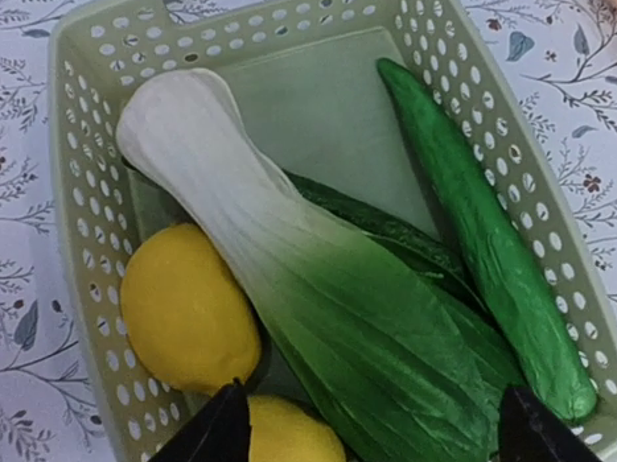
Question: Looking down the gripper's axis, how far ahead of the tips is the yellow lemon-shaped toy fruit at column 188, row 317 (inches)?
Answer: 2.7 in

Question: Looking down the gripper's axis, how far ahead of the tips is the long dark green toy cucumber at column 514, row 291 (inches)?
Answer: 3.7 in

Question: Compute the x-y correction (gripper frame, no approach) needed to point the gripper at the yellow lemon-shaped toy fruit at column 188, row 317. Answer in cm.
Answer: left: 7.9 cm and down: 4.0 cm

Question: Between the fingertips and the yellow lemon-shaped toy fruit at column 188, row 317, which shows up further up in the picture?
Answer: the yellow lemon-shaped toy fruit at column 188, row 317

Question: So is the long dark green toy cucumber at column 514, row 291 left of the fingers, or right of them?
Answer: right

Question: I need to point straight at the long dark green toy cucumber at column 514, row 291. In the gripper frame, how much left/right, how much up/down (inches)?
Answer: right: 2.5 in and down: 1.7 in

